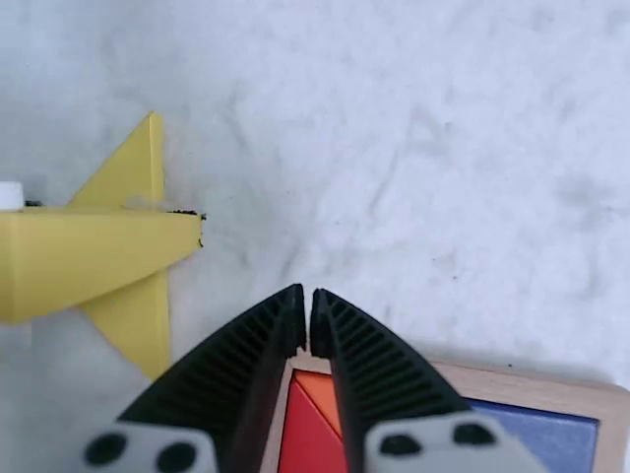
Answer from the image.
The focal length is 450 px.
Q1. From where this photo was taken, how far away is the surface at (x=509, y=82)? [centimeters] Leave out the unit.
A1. 14.9

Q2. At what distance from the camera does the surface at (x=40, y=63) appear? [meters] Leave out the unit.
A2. 0.163

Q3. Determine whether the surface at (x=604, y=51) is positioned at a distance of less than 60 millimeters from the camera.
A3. No

